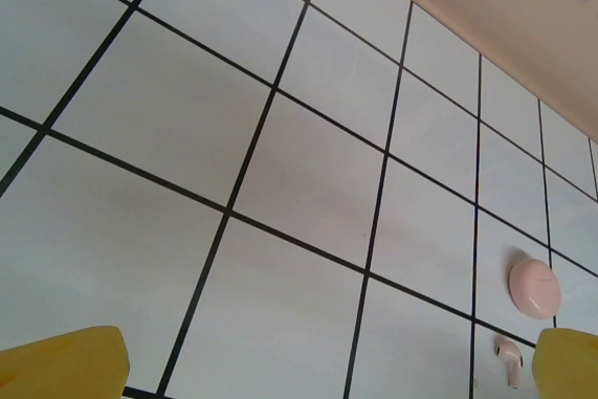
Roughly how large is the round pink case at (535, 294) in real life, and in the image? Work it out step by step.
True size ≈ 4.8 cm
Edges: (535, 259), (535, 317)
Size in pixels = 317 - 259 = 58 px
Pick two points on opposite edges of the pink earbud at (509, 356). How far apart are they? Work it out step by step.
True size ≈ 3.0 cm
Edges: (503, 340), (519, 379)
Size in pixels = √((519 - 503)² + (379 - 340)²) = 42 px
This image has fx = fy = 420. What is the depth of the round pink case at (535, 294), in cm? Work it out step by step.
Distance from the camera = focal length · true size / size in pixels = 420 · 4.8 / 58 = 34.8 cm
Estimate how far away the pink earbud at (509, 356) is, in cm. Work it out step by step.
Distance from the camera = focal length · true size / size in pixels = 420 · 3.0 / 42 = 30.0 cm
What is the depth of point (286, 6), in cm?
32.4
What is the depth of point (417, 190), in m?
0.327
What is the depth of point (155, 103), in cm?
23.9
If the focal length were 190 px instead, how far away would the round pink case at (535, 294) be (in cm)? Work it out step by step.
Distance from the camera = focal length · true size / size in pixels = 190 · 4.8 / 58 = 15.7 cm
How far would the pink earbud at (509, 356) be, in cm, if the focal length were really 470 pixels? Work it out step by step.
Distance from the camera = focal length · true size / size in pixels = 470 · 3.0 / 42 = 33.6 cm
